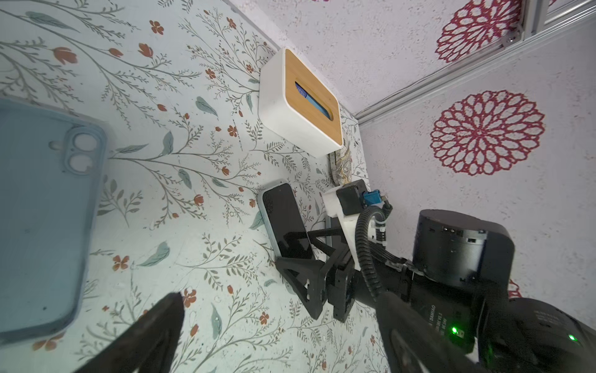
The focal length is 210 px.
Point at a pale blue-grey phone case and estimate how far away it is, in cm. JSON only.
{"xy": [50, 170], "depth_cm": 15.8}
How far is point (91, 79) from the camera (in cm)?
19.1
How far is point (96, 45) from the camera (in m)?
0.201
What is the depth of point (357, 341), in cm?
38.7
